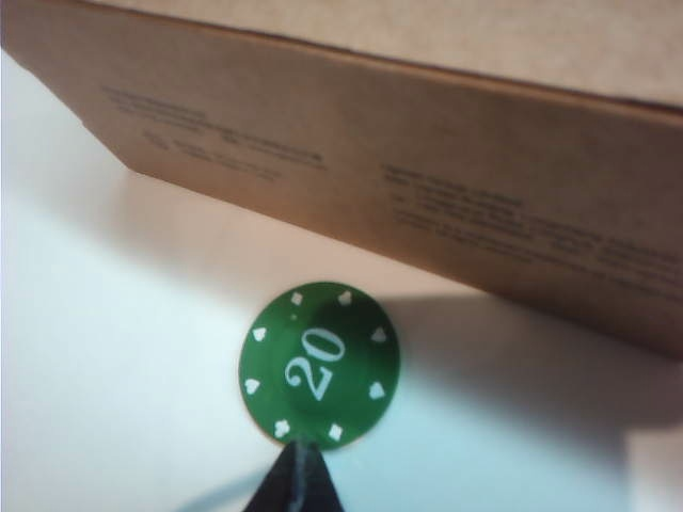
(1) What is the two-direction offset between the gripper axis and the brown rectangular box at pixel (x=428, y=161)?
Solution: You'd move 2.1 cm to the right and 5.5 cm up.
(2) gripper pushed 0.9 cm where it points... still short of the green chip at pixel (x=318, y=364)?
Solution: yes
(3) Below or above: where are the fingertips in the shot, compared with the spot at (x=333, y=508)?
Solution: The fingertips appear above the spot at (x=333, y=508) in the shot.
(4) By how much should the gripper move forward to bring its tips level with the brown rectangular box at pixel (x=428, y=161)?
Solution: It's 0.8 cm.
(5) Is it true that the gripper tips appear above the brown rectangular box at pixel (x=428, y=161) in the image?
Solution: No.
